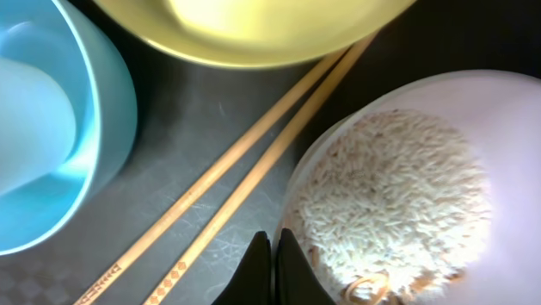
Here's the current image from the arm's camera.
How far is the spot at pixel <396, 130> from the spot at pixel <109, 27> in centimeters? Round it.
=> The distance is about 15 cm.
Figure out whether the spot at pixel <250, 127> or the spot at pixel <396, 130> is nearer the camera.
=> The spot at pixel <396, 130> is closer.
Depth order question: does the spot at pixel <429, 27> come after the spot at pixel <129, 152> going away from the camera?
=> No.
How far away from the viewer does the spot at pixel <195, 251> sit in centimeters? Round it.
=> Roughly 16 cm from the viewpoint.
Where along the depth axis is the spot at pixel <109, 27>, counting from the camera in centimeters? Round it.
=> It's about 14 cm away.
